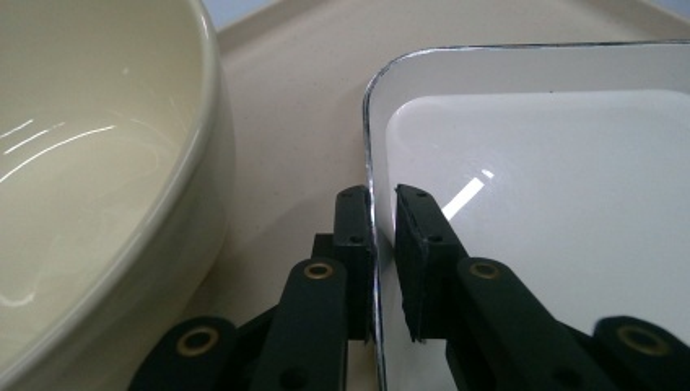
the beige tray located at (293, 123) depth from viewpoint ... 13.9 cm
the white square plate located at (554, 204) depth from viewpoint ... 10.5 cm
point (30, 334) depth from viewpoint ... 10.3 cm
